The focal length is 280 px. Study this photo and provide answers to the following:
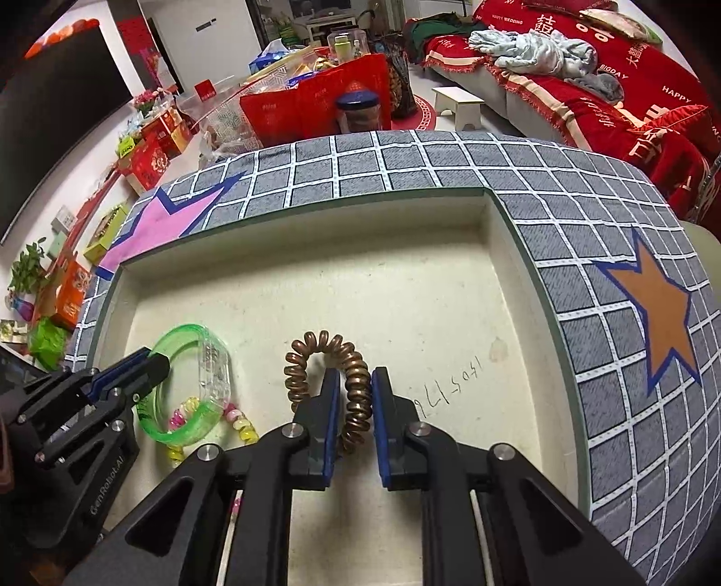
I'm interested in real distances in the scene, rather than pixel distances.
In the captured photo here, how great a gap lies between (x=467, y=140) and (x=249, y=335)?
0.880ft

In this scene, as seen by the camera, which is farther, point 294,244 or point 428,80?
point 428,80

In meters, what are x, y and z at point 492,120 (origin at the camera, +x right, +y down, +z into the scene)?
(0.810, -1.088, 1.182)

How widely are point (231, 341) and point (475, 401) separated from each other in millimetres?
140

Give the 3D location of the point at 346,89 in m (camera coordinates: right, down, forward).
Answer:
(-0.015, -0.487, 0.477)

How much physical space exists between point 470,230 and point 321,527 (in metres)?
0.188

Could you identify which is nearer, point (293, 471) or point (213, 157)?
point (293, 471)

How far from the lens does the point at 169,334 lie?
152 mm

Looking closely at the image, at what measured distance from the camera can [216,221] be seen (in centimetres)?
22.5

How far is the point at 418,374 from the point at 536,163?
24.6cm

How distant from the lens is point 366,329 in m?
0.148

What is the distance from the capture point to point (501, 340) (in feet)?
0.436

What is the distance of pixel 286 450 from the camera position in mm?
67

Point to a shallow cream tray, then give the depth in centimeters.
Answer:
(315, 252), 17.7 centimeters

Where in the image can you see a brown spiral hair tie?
(315,345)

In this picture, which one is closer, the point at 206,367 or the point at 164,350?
the point at 206,367

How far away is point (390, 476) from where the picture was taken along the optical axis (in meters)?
0.061

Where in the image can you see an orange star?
(653, 307)

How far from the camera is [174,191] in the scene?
0.883ft

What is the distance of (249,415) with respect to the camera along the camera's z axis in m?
0.133
